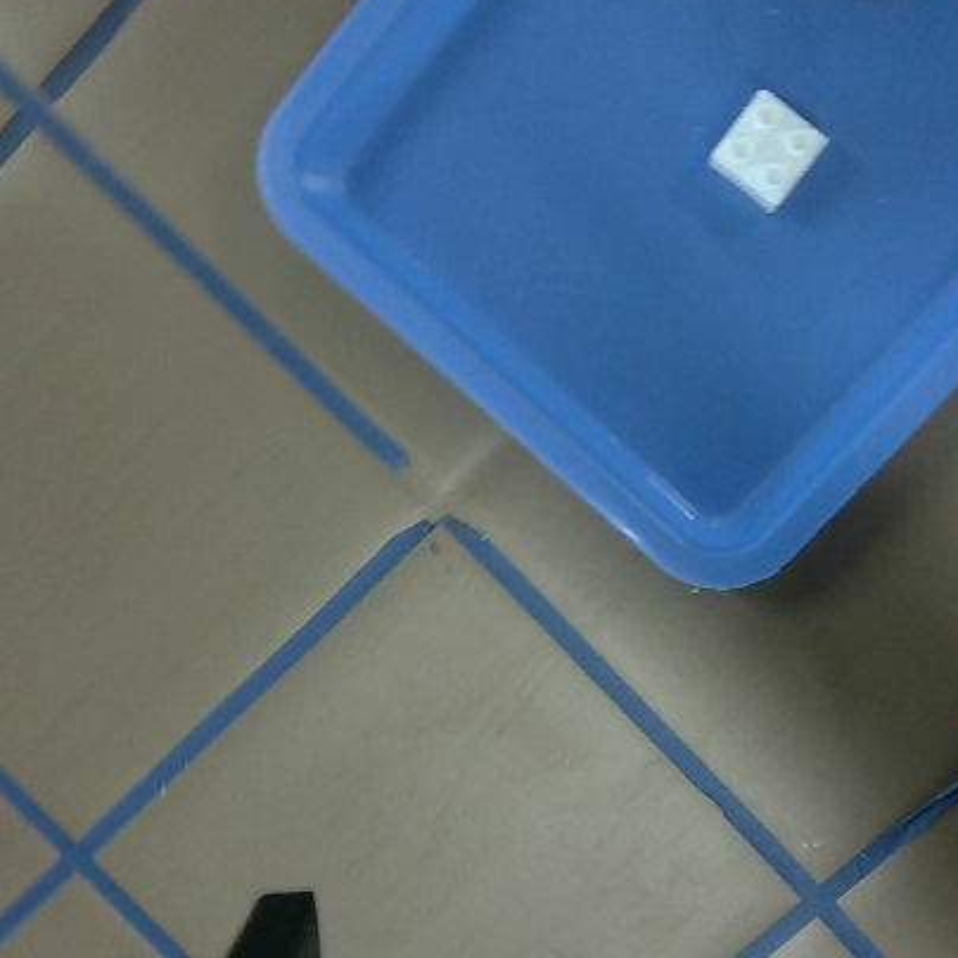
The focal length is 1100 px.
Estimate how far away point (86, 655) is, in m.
0.504
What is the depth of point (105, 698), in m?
0.505
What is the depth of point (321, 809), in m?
0.502
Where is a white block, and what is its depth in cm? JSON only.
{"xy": [767, 152], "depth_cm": 42.9}
